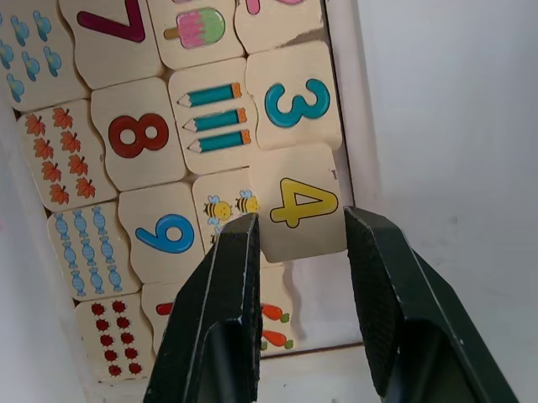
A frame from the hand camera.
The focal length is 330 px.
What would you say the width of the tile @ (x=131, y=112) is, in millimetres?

That'd be about 26 mm.

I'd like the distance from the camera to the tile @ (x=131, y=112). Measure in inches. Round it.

It's 5 in away.

